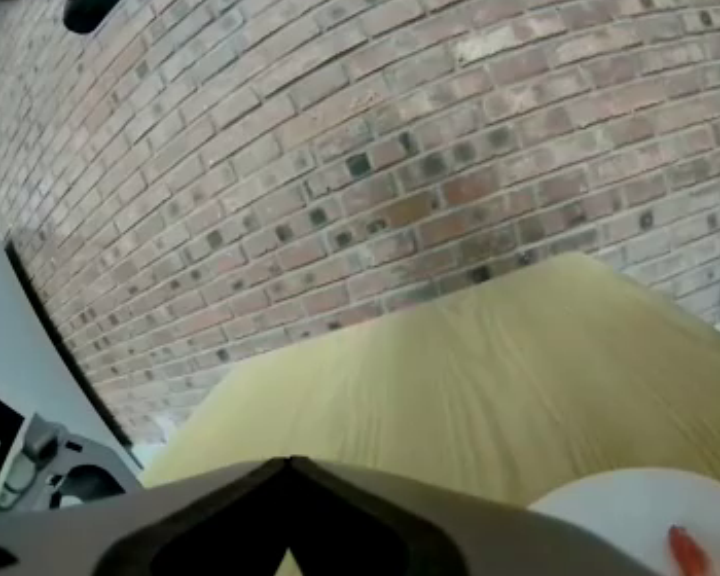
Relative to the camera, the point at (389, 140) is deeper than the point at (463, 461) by 38.5 centimeters.
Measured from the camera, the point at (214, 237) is 69.2 centimeters away.
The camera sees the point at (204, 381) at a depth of 86.2 centimeters.
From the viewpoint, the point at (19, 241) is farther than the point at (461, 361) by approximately 46.1 centimeters.
